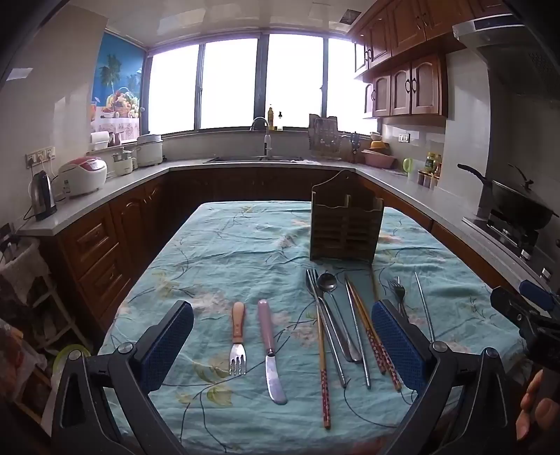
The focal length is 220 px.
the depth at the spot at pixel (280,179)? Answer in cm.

It's roughly 139.3 centimetres from the lens.

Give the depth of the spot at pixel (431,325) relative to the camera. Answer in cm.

26.0 centimetres, roughly.

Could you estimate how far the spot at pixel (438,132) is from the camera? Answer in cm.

About 116.0 centimetres from the camera.

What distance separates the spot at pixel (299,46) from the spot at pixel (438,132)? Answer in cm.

roughly 146.3 centimetres

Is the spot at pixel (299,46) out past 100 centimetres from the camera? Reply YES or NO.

YES

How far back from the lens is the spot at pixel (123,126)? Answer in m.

Close to 1.230 metres.

